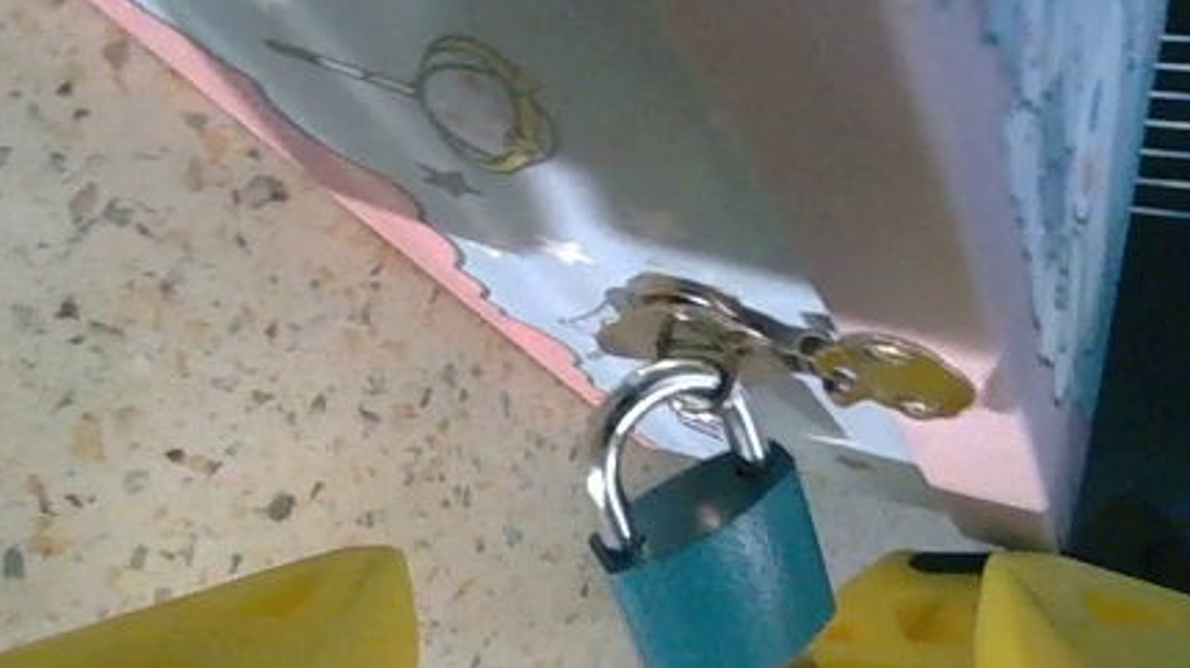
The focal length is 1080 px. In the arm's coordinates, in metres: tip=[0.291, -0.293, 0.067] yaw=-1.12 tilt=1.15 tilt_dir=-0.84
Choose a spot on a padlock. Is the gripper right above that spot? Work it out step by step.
Padlock: at (713, 558)
Spot straight below the gripper: (238, 477)
Error right in the picture ≈ 0.021 m
Error up in the picture ≈ -0.009 m
Picture right, in the arm's axes = (cos(yaw), sin(yaw)) = (cos(-1.12), sin(-1.12)) = (0.436, -0.900)
Picture up, in the arm's axes = (-sin(yaw), cos(yaw)) = (0.900, 0.436)
Move = error right · picture right + error up · picture up = 0.021 · (0.436, -0.900) + (-0.009) · (0.900, 0.436) = (0.001, -0.023) m
Goal = tip + move = (0.291, -0.293) + (0.001, -0.023) = (0.292, -0.316) m
Distance to move = √(0.001² + (-0.023)²) = 0.023 m
Lined up (within 0.02 m)? 0.023 ≥ 0.02, so no
